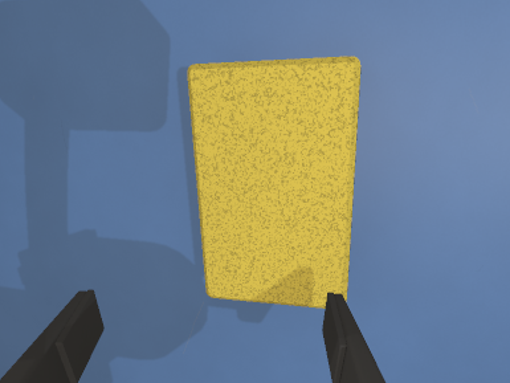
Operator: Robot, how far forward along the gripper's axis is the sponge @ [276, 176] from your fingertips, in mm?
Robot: 33 millimeters.
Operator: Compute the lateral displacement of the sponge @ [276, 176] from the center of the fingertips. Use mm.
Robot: Right: 23 millimeters.
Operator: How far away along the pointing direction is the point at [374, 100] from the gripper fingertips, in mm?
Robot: 56 millimeters.
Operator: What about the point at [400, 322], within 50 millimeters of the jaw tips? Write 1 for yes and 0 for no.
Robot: 0
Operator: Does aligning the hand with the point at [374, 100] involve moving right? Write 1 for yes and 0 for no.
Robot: 1
